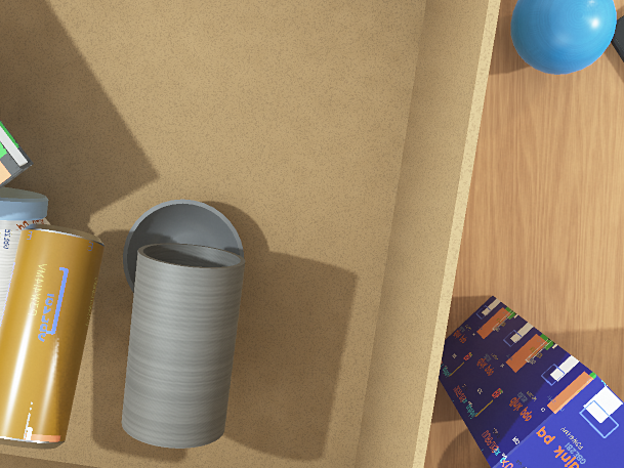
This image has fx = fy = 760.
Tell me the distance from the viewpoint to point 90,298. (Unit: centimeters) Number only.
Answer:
48.0
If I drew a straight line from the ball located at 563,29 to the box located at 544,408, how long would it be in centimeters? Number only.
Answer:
24.6
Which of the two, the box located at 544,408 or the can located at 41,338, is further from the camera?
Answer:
can
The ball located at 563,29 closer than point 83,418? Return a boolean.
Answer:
True
